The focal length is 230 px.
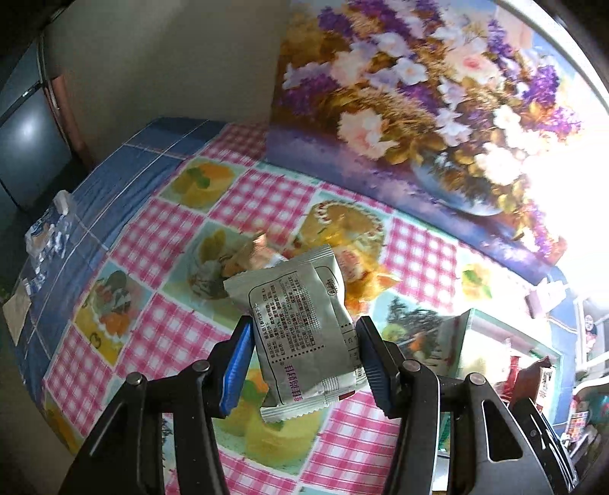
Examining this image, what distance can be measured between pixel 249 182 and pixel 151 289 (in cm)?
21.7

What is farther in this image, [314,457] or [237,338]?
[314,457]

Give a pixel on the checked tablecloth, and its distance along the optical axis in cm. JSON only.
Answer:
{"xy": [263, 198], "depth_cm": 33.1}

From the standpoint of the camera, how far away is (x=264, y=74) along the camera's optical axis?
34.3cm

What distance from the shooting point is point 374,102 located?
0.249 metres

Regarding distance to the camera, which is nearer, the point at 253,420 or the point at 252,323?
the point at 252,323

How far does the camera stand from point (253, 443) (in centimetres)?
17.8

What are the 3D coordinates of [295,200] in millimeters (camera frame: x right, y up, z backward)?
(-11, 88, -333)

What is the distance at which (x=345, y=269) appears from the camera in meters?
0.233

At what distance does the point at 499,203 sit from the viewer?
0.832ft

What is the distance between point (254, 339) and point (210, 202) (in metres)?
0.273

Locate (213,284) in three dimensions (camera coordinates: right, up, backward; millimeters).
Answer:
(-107, -27, -261)

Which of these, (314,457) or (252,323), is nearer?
(252,323)

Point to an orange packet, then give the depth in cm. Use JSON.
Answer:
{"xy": [259, 255], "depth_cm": 23.9}

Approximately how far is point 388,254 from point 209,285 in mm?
231

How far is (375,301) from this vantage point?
26.4cm

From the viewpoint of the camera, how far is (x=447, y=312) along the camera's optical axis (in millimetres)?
262

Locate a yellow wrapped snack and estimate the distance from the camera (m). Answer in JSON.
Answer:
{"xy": [358, 267], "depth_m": 0.233}

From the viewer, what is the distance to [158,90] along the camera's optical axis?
16.38 inches

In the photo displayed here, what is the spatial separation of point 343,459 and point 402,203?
0.351m

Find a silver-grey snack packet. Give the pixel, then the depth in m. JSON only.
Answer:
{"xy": [301, 301], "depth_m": 0.112}
